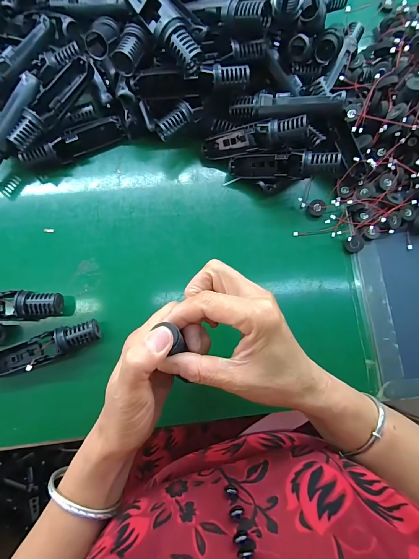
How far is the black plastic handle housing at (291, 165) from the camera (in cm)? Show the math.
Opposite edges: (228, 168), (341, 163)
Physical span: about 12.9 cm
Apparent span = sqrt((341 - 228)^2 + (168 - 163)^2) = 113 px
Focal length: about 300 px
Distance from the camera = focal length * physical span / apparent span = 300 * 12.9 / 113 = 34.2 cm
